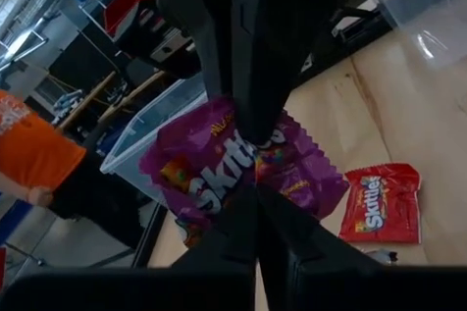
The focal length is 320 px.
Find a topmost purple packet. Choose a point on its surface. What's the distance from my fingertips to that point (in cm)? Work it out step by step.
Where the fingertips would meet: pixel (250, 198), depth ≈ 11.0 cm
Topmost purple packet: pixel (200, 160), depth ≈ 10.9 cm
Ahead = object depth - fingertip depth = 10.9 - 11.0 = -0.1 cm
Right of the fingertips ≈ -1.7 cm
Down from the fingertips ≈ -1.3 cm
Straight-line distance = √(ahead² + right² + down²) = √((-0.1)² + (-1.7)² + (-1.3)²) = 2.1 cm
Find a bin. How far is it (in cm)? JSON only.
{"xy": [182, 96], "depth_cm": 60.0}
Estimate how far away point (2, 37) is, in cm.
459.6
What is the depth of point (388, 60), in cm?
45.5
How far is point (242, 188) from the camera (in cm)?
10.0
